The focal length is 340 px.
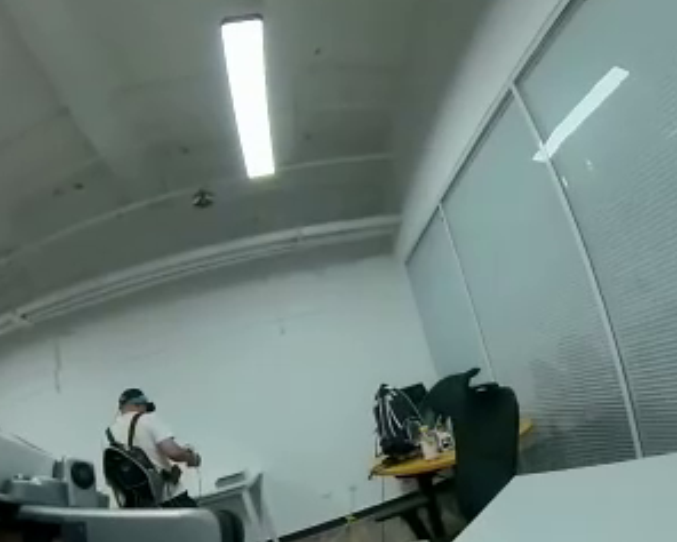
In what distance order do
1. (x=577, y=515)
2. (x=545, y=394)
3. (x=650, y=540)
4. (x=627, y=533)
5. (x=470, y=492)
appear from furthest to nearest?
(x=545, y=394) → (x=470, y=492) → (x=577, y=515) → (x=627, y=533) → (x=650, y=540)

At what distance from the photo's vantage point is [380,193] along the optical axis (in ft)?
11.617

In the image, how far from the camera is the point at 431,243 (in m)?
2.696

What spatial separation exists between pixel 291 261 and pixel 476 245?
75.27 inches

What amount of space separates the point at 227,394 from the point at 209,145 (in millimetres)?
2058

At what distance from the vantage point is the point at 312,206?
3.459 meters

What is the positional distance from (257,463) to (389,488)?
118.6 cm

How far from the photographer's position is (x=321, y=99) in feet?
9.087

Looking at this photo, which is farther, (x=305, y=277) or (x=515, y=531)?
(x=305, y=277)

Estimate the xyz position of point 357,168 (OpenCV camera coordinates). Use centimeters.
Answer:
(16.1, -97.6, 340.7)

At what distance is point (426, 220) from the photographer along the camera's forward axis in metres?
2.661

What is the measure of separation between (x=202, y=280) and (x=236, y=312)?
47.8 cm

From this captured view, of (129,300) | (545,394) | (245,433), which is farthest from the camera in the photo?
(129,300)

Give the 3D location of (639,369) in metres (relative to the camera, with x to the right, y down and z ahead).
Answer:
(1.091, 0.304, 0.922)

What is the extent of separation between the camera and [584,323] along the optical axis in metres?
1.209

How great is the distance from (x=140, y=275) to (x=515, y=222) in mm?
2834

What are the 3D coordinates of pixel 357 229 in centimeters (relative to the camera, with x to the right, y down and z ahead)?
(16.3, -36.2, 314.6)

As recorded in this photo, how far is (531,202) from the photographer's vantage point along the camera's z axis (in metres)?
1.506

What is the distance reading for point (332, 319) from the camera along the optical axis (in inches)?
127.12

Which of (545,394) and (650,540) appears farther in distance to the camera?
(545,394)

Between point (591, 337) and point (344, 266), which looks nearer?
point (591, 337)

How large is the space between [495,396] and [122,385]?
10.866ft

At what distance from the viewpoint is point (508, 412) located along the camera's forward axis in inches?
33.88
